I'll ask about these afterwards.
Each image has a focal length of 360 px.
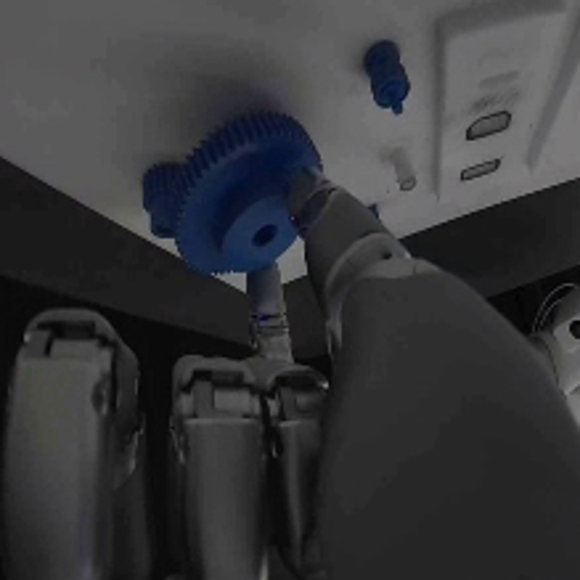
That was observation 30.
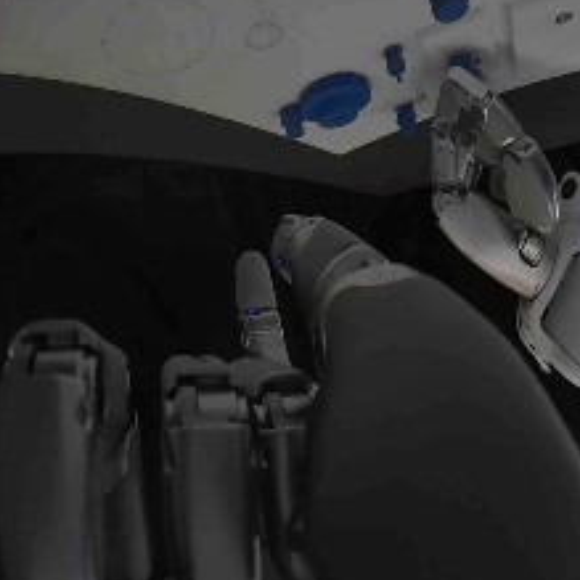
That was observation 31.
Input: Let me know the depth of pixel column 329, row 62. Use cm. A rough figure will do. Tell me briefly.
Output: 25 centimetres.
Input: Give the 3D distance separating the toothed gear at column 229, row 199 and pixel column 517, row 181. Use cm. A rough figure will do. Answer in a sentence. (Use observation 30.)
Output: It's about 20 centimetres.
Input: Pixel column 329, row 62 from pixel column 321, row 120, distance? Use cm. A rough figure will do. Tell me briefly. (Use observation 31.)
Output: Looks like 6 centimetres.
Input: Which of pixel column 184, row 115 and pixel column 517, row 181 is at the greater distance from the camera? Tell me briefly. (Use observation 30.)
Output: Pixel column 517, row 181, by depth.
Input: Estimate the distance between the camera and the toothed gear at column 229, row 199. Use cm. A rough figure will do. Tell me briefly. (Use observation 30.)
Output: About 14 centimetres.
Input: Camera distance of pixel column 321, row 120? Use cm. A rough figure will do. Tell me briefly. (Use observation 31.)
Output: About 30 centimetres from the camera.
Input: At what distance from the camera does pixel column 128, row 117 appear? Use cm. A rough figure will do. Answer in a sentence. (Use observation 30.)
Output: The depth is 12 centimetres.
